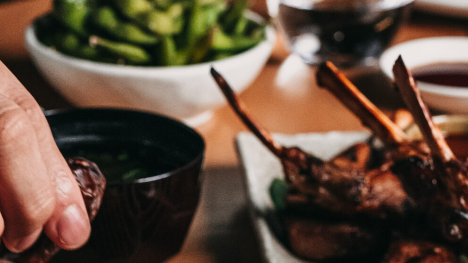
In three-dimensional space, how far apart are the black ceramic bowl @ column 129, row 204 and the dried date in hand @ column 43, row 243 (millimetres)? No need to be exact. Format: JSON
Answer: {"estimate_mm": 62}
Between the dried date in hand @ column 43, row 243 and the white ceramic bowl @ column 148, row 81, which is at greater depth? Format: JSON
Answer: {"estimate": "white ceramic bowl"}
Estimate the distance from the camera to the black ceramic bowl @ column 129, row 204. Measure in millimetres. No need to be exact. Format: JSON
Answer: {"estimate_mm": 598}
